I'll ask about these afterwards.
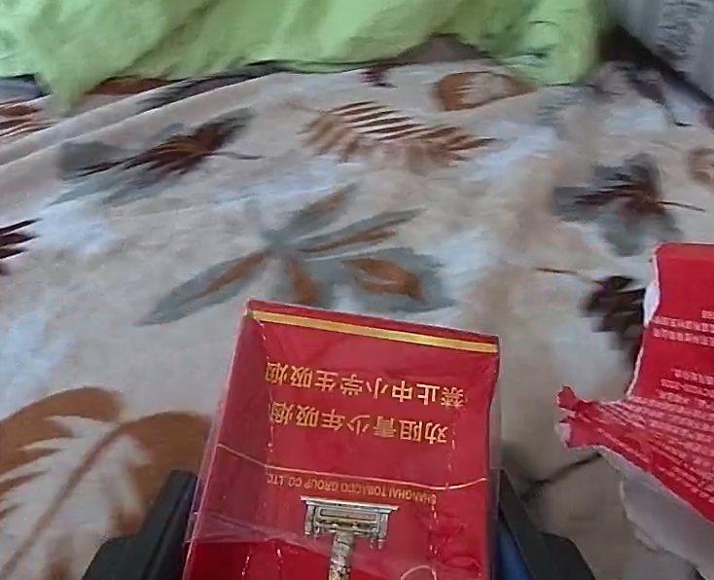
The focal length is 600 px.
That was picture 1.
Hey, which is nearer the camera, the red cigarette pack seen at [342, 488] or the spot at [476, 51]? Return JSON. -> {"estimate": "red cigarette pack seen at [342, 488]"}
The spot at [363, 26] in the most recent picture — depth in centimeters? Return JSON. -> {"estimate_cm": 61.2}
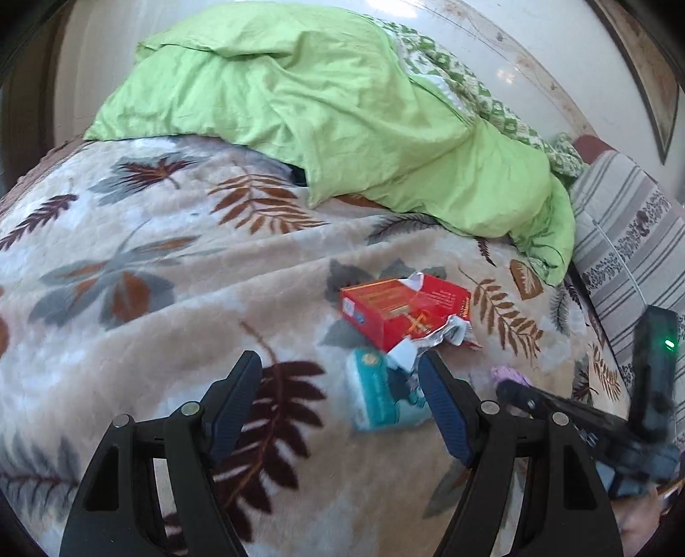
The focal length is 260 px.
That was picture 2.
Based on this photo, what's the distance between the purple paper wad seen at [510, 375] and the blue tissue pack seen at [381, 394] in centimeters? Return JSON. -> {"estimate_cm": 13.3}
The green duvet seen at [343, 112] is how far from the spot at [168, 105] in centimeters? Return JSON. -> {"estimate_cm": 25.5}
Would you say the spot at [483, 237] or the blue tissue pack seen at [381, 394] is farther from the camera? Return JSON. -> {"estimate": "spot at [483, 237]"}
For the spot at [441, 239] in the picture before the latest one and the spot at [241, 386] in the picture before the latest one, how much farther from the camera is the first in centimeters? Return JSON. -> {"estimate_cm": 23.8}
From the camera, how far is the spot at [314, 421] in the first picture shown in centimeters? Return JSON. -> {"estimate_cm": 10.7}
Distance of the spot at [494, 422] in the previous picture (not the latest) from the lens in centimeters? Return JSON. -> {"estimate_cm": 10.9}
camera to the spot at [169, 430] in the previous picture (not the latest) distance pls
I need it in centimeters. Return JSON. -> {"estimate_cm": 21.8}
